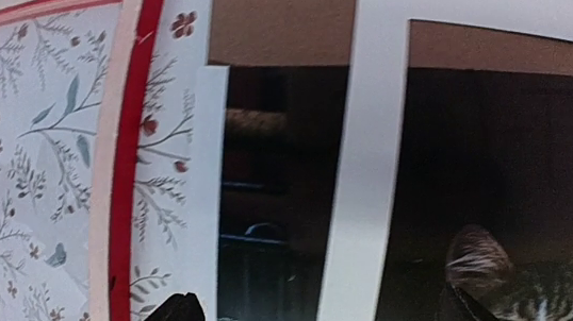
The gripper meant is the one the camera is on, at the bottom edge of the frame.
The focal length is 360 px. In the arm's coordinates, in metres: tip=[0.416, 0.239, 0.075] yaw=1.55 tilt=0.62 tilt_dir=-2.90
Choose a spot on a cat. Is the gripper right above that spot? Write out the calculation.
Cat: pixel (552, 304)
Where the gripper would land: (342, 265)
Error right in the picture ≈ 0.103 m
Error up in the picture ≈ -0.029 m
Picture right, in the arm's axes = (cos(yaw), sin(yaw)) = (cos(1.55), sin(1.55)) = (0.021, 1.000)
Picture up, in the arm's axes = (-sin(yaw), cos(yaw)) = (-1.000, 0.021)
Move = error right × picture right + error up × picture up = 0.103 × (0.021, 1.000) + (-0.029) × (-1.000, 0.021) = (0.031, 0.102) m
Goal = tip + move = (0.416, 0.239) + (0.031, 0.102) = (0.447, 0.341) m
Length of the move = √(0.031² + 0.102²) = 0.107 m
Lined up (within 0.02 m)? 0.107 ≥ 0.02, so no
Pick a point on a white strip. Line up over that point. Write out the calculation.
White strip: pixel (211, 77)
Where the gripper would land: (342, 265)
Error right in the picture ≈ -0.062 m
Error up in the picture ≈ 0.092 m
Picture right, in the arm's axes = (cos(yaw), sin(yaw)) = (cos(1.55), sin(1.55)) = (0.021, 1.000)
Picture up, in the arm's axes = (-sin(yaw), cos(yaw)) = (-1.000, 0.021)
Move = error right × picture right + error up × picture up = -0.062 × (0.021, 1.000) + 0.092 × (-1.000, 0.021) = (-0.093, -0.060) m
Goal = tip + move = (0.416, 0.239) + (-0.093, -0.060) = (0.323, 0.179) m
Length of the move = √((-0.093)² + (-0.060)²) = 0.111 m
Lined up to begin with (within 0.02 m)? 0.111 ≥ 0.02, so no
